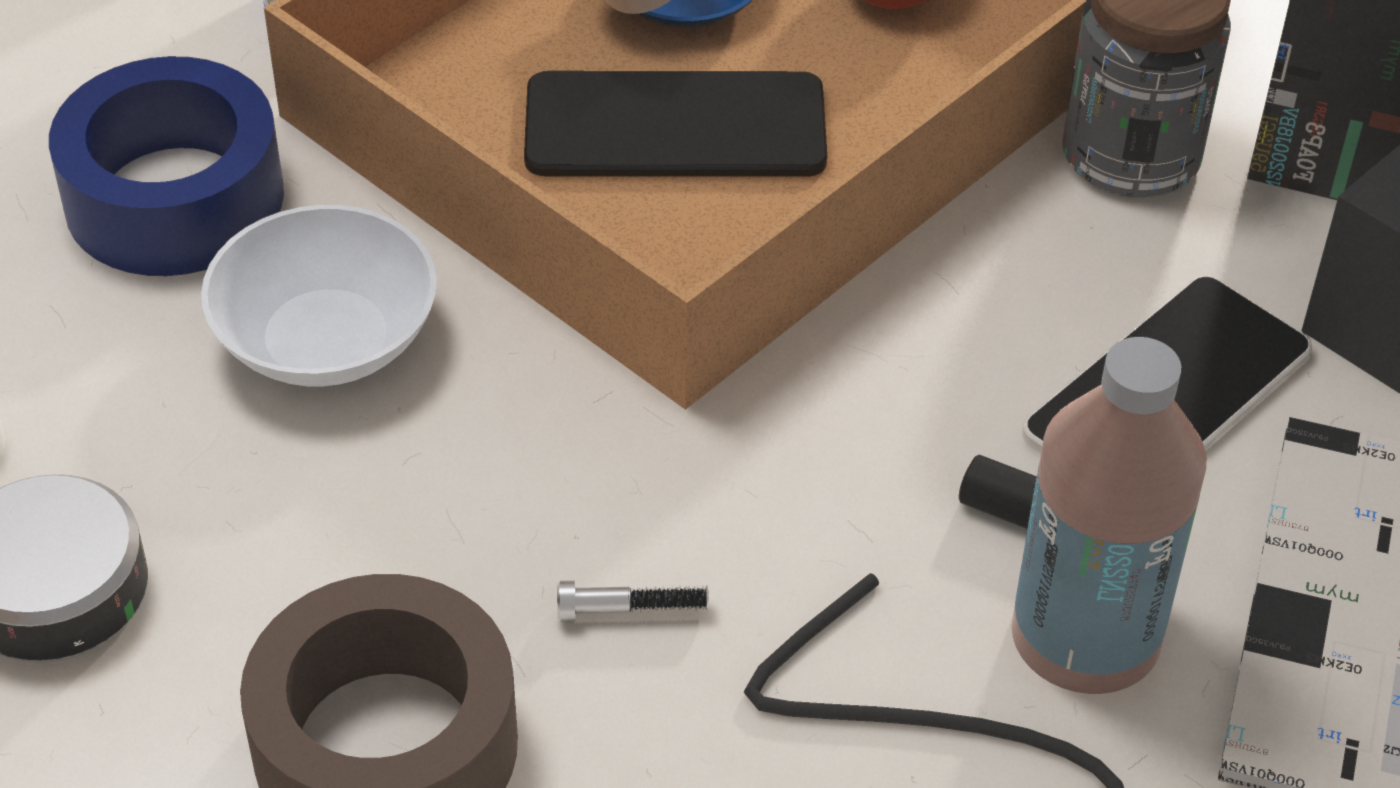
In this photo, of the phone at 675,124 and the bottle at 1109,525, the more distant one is the phone.
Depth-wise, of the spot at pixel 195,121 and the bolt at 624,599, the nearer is the bolt at 624,599.
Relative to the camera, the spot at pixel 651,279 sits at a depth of 3.9 ft.
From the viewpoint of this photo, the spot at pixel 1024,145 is 4.5 ft away.
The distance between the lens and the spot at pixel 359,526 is 3.9 ft.
